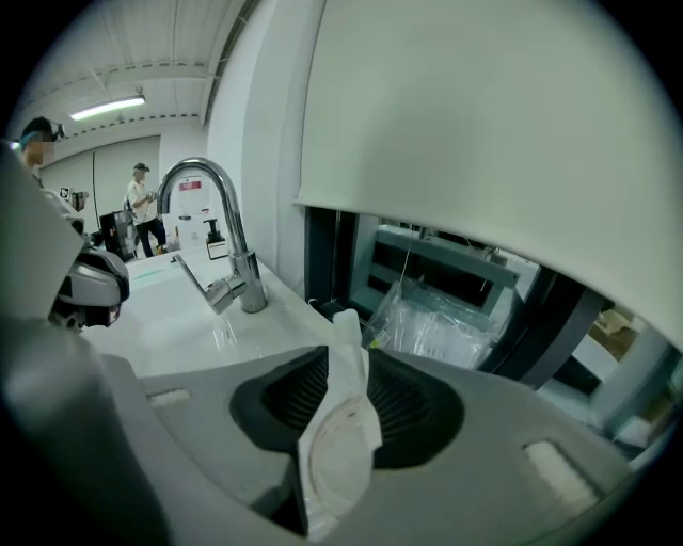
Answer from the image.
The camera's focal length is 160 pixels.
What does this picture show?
It shows a gripper holding a thin, whitish item near a white sink with a chrome faucet, with people in the background.
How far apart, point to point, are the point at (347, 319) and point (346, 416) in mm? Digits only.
111
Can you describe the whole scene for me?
A gripper with black ribbed fingers is holding a thin, whitish item in front of a white sink with a curved chrome faucet and a dark pump bottle beside it. On the right, a pale blind or panel hangs over an opening, through which clear plastic and a metal frame can be seen. In the background on the left, a person in a cap and light shirt stands in a bright room, with another person partly visible at the edge and part of a robotic device nearby.
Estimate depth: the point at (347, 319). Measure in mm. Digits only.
120
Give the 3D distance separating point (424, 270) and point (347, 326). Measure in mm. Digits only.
859
